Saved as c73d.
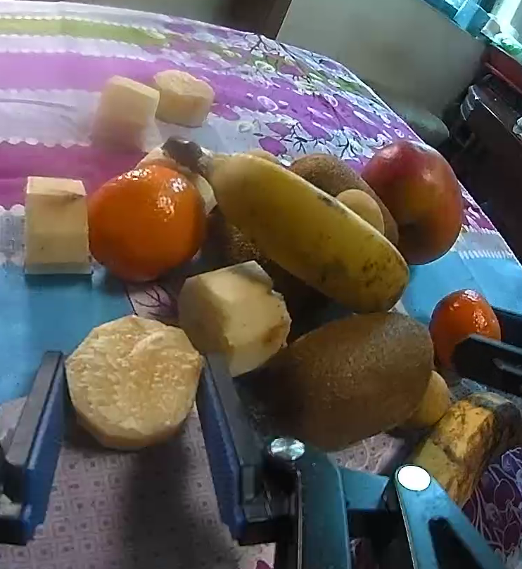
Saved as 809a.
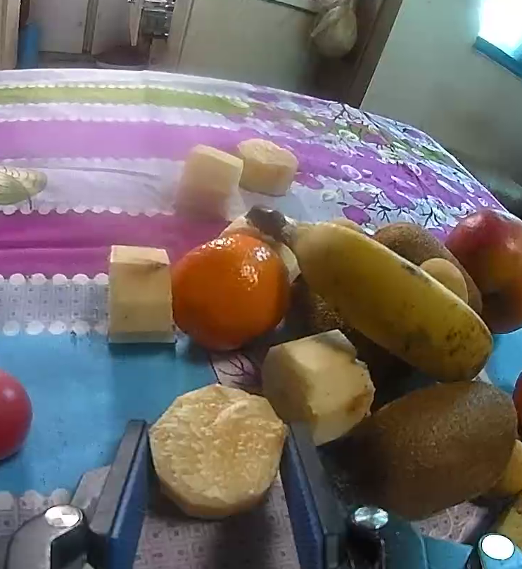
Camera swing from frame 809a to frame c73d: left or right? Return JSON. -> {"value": "right"}
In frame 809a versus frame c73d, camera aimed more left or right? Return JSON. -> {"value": "left"}
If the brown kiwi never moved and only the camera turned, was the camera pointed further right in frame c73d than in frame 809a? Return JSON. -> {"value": "yes"}
